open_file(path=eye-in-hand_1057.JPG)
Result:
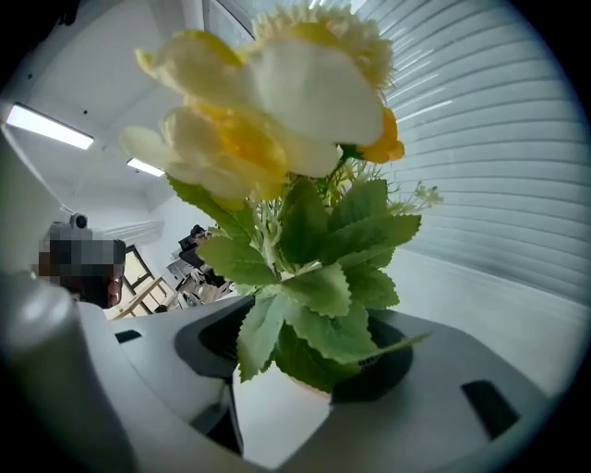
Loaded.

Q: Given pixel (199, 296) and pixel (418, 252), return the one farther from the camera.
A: pixel (199, 296)
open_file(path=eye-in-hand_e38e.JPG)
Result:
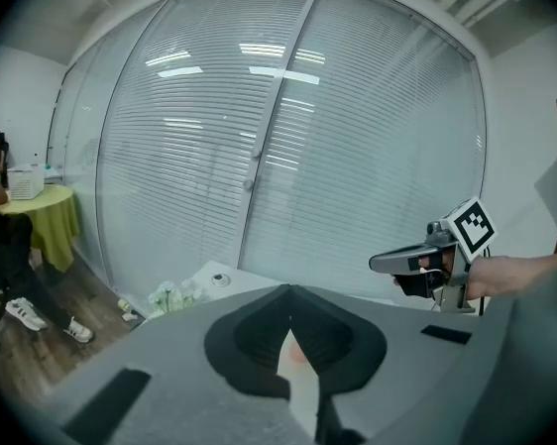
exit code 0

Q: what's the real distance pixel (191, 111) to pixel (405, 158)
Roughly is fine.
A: 0.9 meters
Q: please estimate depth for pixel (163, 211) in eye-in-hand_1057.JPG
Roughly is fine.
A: 3.4 meters
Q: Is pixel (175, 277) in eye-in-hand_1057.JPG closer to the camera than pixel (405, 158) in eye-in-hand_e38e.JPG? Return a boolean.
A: false
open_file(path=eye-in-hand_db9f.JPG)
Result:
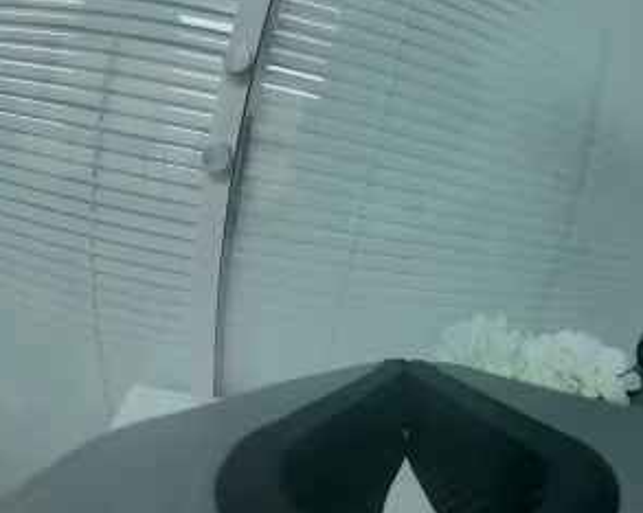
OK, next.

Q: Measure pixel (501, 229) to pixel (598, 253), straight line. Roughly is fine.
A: 0.2 meters
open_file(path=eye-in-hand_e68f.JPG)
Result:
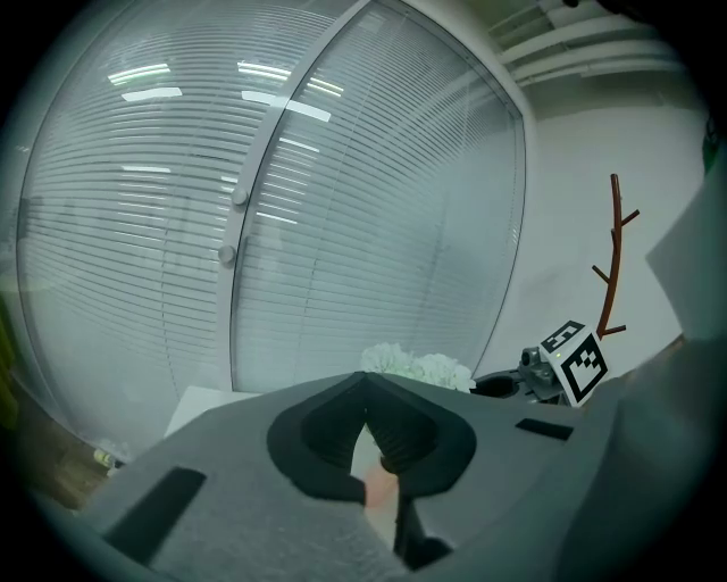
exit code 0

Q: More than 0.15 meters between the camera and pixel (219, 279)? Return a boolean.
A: true
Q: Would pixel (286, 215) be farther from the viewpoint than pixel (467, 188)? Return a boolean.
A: false
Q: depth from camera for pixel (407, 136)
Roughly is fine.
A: 0.4 meters
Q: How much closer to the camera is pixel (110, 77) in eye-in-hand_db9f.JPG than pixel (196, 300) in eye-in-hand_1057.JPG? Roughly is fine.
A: 1.5 meters
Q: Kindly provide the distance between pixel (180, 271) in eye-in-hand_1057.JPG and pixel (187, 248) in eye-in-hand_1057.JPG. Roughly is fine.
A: 2.8 meters
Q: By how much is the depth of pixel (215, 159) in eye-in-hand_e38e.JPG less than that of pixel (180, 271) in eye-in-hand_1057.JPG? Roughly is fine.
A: 3.0 meters
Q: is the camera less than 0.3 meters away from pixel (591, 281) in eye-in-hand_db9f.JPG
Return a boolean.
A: false
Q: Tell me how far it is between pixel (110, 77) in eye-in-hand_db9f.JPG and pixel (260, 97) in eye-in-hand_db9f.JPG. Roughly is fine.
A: 0.2 meters
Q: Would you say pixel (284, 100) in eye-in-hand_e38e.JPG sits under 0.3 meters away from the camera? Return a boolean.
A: false
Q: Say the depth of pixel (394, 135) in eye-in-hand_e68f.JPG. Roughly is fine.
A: 0.4 meters
